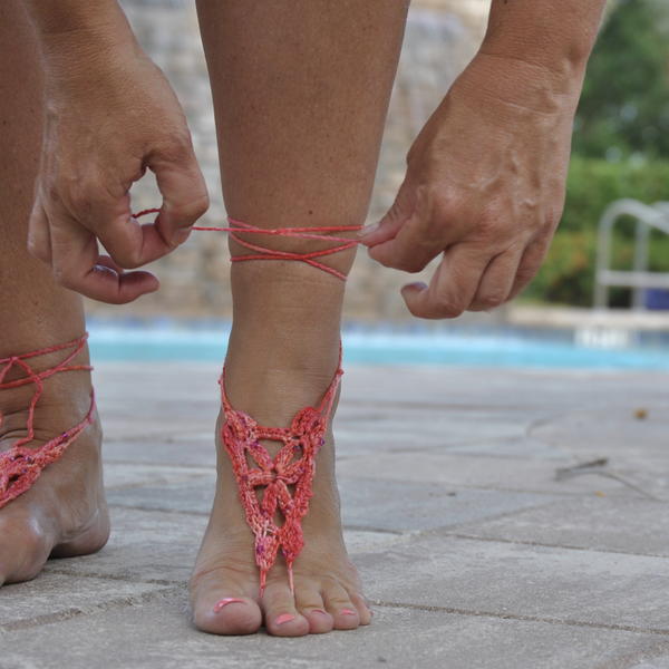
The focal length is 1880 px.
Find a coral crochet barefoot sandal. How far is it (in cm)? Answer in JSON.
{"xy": [290, 437], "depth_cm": 98.0}
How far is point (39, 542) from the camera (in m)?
1.01
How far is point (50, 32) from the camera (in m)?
0.91
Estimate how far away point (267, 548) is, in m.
0.95
